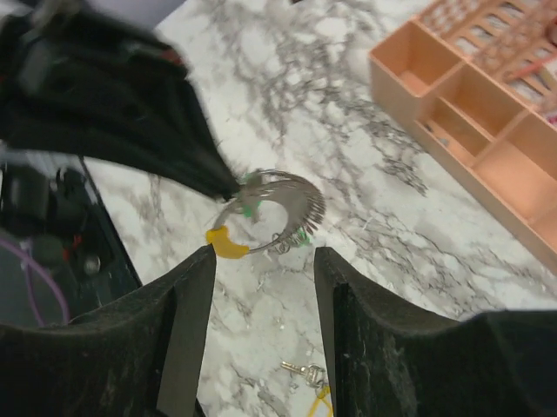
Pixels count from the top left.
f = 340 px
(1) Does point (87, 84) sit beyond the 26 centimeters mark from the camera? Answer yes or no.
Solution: no
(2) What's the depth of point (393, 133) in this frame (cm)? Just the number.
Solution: 44.4
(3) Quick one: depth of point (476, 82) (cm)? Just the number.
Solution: 35.3
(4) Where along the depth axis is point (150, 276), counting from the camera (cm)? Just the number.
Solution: 49.2
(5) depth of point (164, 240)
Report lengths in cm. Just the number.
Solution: 50.2
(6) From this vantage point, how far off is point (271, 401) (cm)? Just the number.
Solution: 40.0
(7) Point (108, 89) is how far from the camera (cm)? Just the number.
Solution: 15.3
